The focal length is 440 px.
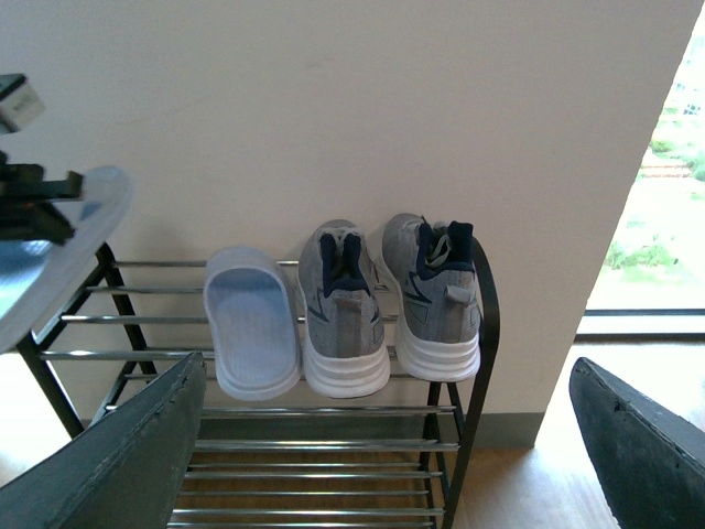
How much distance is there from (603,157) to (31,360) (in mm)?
759

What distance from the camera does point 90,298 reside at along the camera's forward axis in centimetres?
69.8

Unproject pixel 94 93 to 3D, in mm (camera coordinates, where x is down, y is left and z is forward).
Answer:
(-213, 311, 523)

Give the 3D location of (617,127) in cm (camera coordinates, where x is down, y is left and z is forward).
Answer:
(-18.1, -33.6, 55.1)

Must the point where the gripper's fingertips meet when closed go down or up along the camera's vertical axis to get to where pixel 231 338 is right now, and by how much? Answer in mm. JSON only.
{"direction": "down", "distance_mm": 53}

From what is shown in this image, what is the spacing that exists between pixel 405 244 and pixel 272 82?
25.3cm

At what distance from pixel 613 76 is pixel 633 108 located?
53mm

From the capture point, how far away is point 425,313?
0.400m

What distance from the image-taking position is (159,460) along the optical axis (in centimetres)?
7.9

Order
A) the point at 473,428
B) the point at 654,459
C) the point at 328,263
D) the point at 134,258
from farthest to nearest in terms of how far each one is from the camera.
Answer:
the point at 134,258, the point at 473,428, the point at 328,263, the point at 654,459

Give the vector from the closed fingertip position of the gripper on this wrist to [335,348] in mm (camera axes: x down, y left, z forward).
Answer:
(51, 24, 309)

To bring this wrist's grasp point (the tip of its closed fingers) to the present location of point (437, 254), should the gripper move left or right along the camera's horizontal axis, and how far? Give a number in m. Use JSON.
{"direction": "right", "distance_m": 0.073}

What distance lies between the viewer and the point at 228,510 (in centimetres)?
81.9

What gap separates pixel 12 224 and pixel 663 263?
1.616 metres

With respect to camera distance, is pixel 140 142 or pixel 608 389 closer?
pixel 608 389

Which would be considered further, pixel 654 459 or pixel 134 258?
pixel 134 258

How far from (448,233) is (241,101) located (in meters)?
0.302

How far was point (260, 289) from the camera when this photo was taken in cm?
49.3

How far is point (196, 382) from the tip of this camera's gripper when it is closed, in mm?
42

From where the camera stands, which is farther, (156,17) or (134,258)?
(134,258)

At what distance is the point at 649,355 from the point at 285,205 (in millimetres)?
1200

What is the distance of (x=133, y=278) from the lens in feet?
2.139

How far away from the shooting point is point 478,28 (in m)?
0.490

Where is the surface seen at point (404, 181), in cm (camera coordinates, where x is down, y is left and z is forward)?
(-11.8, -6.9, 58.7)

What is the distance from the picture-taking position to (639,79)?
522mm

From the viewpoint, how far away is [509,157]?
572mm

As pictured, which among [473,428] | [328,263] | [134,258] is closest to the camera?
[328,263]
